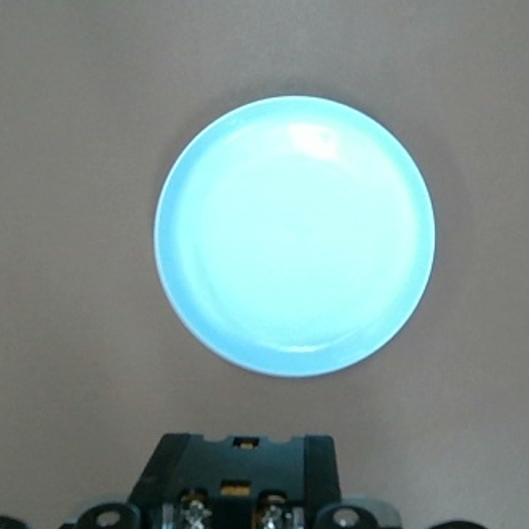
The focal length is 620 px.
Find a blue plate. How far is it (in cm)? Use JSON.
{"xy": [294, 227], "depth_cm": 42.5}
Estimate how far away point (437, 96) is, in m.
0.421
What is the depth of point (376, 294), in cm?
42.4
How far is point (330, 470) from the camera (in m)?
0.141
